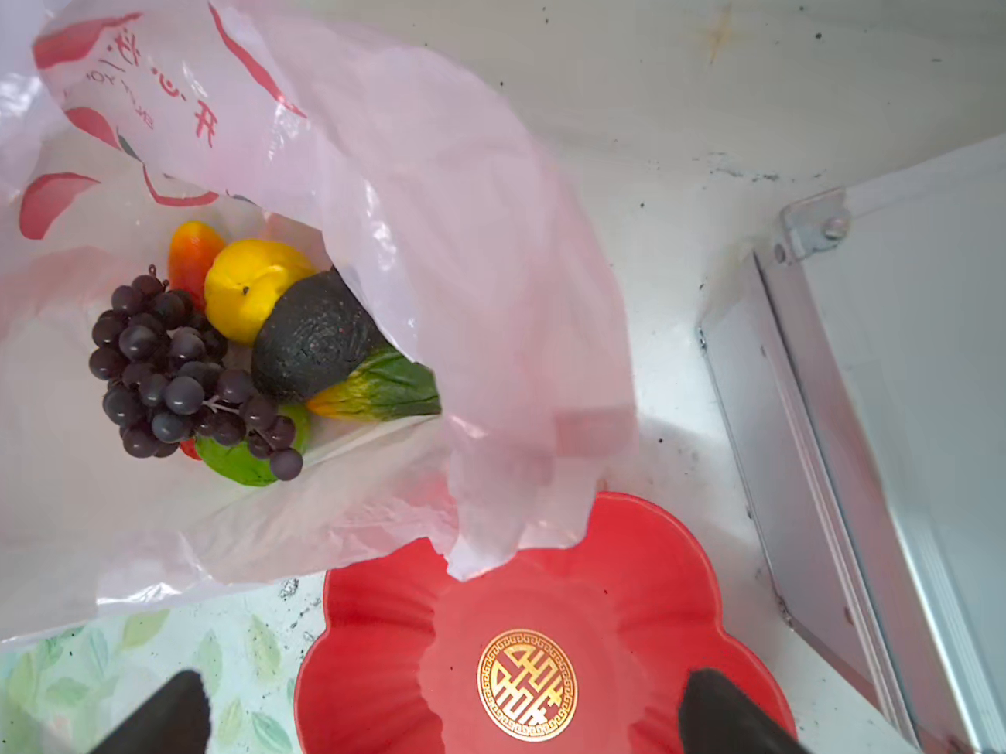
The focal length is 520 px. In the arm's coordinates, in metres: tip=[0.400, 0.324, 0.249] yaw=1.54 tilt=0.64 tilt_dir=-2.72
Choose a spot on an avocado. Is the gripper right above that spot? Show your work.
Avocado: at (317, 337)
Spot straight below the gripper: (567, 524)
Gap right in the picture ≈ -0.125 m
Gap up in the picture ≈ 0.098 m
Picture right, in the arm's axes = (cos(yaw), sin(yaw)) = (cos(1.54), sin(1.54)) = (0.031, 1.000)
Picture up, in the arm's axes = (-sin(yaw), cos(yaw)) = (-1.000, 0.031)
Move = gap right × picture right + gap up × picture up = -0.125 × (0.031, 1.000) + 0.098 × (-1.000, 0.031) = (-0.102, -0.122) m
New position = tip + move = (0.400, 0.324) + (-0.102, -0.122) = (0.298, 0.202) m
Distance to move = √((-0.102)² + (-0.122)²) = 0.159 m
Lined up (within 0.02 m)? 0.159 ≥ 0.02, so no
